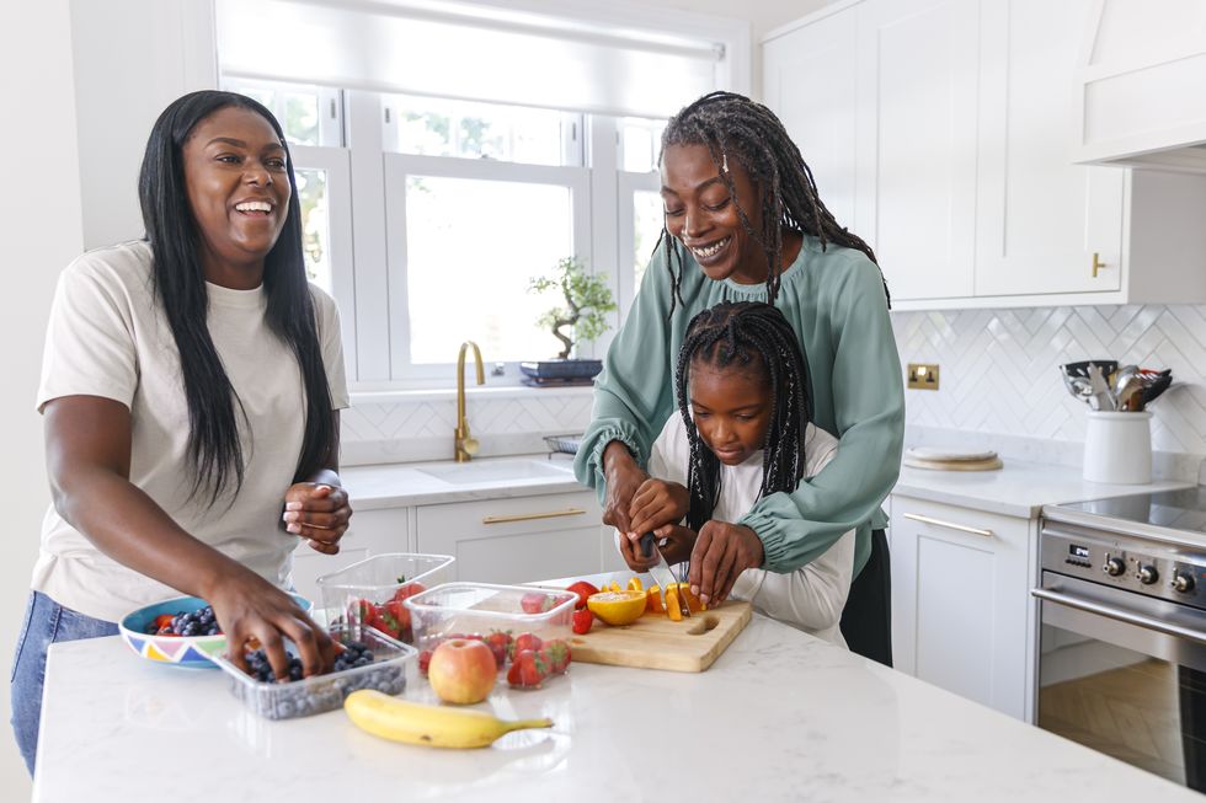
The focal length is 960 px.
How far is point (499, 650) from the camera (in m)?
1.08
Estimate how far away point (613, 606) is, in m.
1.23
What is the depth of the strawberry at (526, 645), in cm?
108.4
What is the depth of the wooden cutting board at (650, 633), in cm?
116.4
